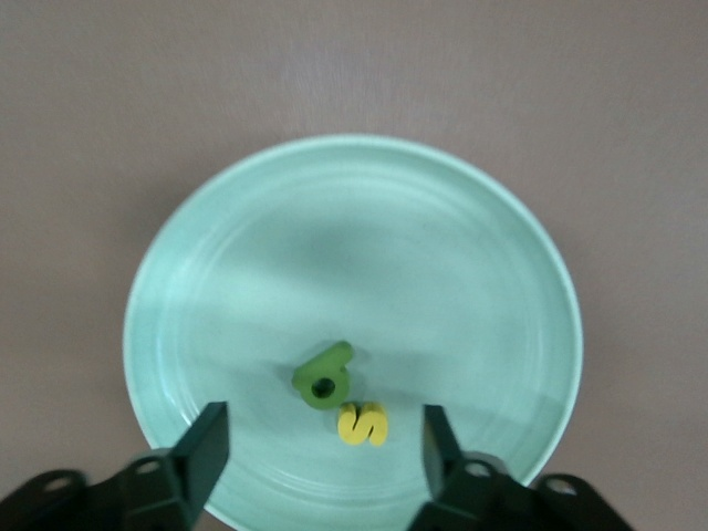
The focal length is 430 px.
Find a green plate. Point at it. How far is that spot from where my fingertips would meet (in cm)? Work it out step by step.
Where the fingertips would meet: pixel (328, 423), depth ≈ 16.4 cm
Green plate: pixel (443, 254), depth ≈ 19.6 cm
Forward = object depth − fingertip depth = 19.6 − 16.4 = 3.2 cm
Right of the fingertips ≈ 5.0 cm
Down from the fingertips ≈ -6.5 cm
Total distance = √(forward² + right² + down²) = √(3.2² + 5.0² + (-6.5)²) = 8.8 cm
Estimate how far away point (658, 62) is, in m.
0.18
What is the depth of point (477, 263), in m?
0.20
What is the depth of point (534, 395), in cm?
19.8
